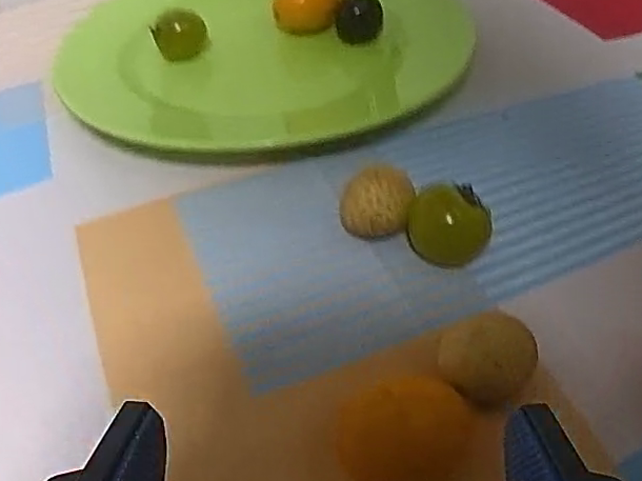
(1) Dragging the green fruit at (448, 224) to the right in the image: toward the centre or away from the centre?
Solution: Away from the centre
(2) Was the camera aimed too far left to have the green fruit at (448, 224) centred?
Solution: Yes
